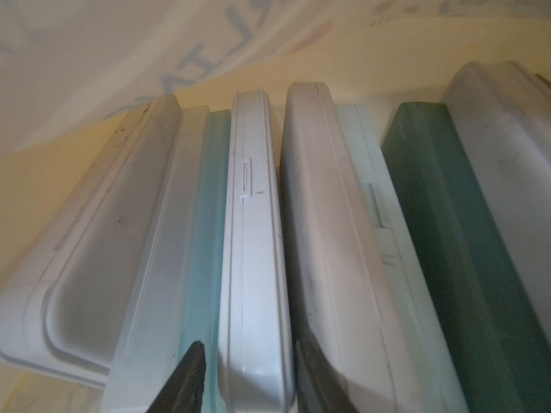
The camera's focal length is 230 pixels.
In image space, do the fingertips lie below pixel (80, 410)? No.
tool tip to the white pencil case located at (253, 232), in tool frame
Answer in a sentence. Seen from the gripper's frame, the fingertips reach the white pencil case located at (253, 232) by moving 0.0 cm to the right, 3.6 cm up and 2.7 cm forward.
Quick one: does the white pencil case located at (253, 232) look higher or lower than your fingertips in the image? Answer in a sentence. The white pencil case located at (253, 232) is higher in the image.
